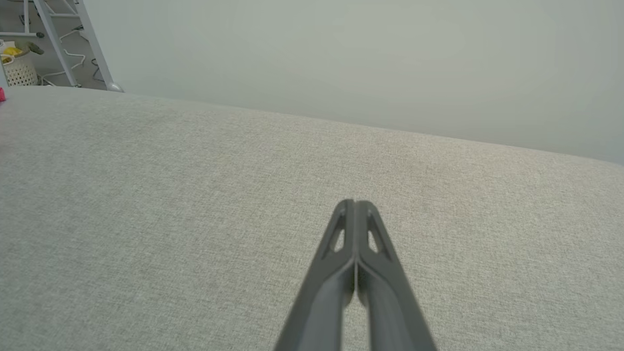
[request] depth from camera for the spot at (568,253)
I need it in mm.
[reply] 262 millimetres
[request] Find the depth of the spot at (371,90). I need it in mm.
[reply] 627 millimetres
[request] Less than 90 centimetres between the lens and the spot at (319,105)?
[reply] Yes
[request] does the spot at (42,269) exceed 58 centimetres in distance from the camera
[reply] No
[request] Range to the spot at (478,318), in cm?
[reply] 21.9 centimetres
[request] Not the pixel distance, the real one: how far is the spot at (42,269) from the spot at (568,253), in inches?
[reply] 16.8 inches
